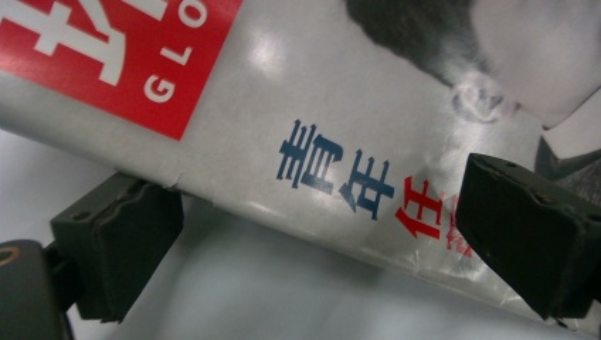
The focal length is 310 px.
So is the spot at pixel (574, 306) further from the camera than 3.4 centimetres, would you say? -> yep
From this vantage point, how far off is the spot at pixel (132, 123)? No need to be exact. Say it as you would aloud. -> seven centimetres
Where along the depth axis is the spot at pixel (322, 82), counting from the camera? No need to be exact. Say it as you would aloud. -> eight centimetres
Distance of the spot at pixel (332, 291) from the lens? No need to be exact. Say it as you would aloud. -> ten centimetres
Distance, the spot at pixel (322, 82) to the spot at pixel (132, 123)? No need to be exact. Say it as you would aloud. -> five centimetres
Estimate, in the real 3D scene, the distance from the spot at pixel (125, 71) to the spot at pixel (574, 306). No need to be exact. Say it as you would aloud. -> ten centimetres
